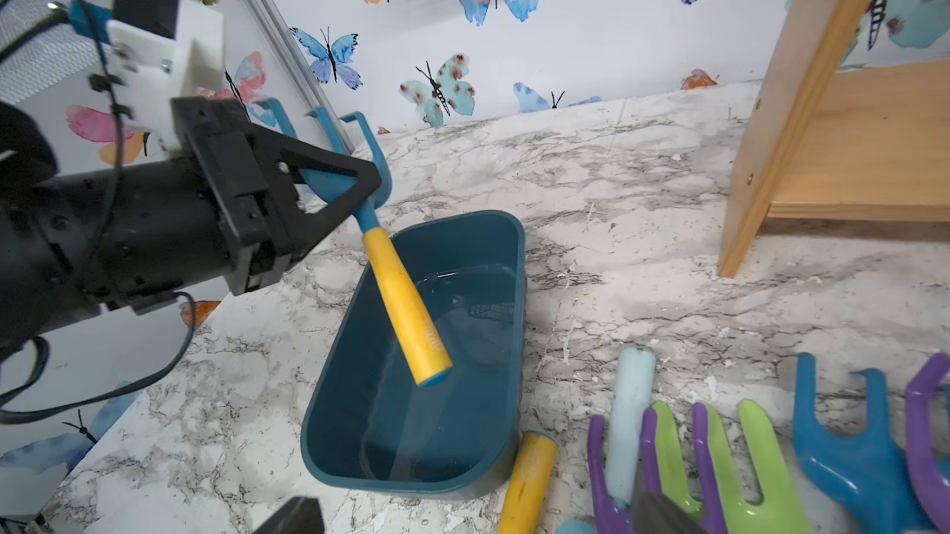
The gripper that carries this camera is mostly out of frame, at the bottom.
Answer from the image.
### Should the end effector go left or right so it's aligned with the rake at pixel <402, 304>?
left

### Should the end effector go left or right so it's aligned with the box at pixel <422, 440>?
left

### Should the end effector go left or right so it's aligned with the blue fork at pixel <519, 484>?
right

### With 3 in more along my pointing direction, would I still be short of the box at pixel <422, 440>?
Yes.

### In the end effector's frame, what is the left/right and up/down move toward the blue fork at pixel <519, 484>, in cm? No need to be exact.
right by 3, then down by 11

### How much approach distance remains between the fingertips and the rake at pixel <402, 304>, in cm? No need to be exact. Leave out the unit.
15

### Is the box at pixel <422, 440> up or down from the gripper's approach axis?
down

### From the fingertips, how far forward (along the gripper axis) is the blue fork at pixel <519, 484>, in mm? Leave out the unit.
105

